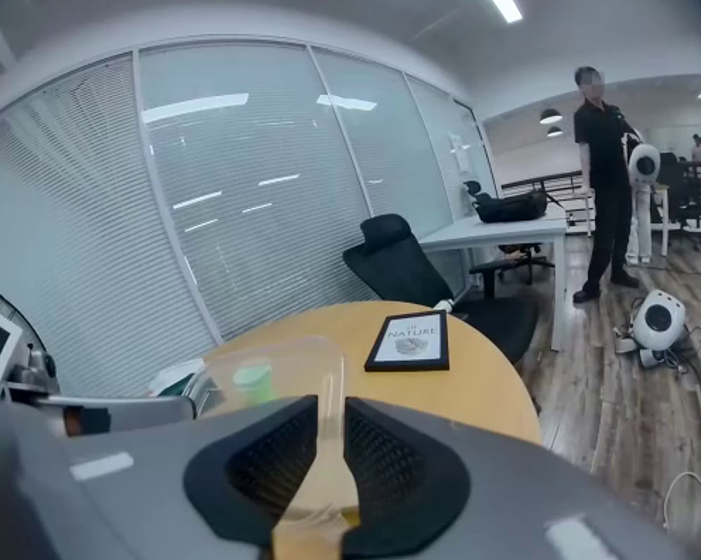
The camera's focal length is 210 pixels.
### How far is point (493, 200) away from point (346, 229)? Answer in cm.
106.7

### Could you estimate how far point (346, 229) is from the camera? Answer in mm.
1257

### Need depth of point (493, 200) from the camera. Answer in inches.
52.5

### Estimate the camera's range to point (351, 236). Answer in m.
1.276

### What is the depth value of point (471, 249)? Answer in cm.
220.4

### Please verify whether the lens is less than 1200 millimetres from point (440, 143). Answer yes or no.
no

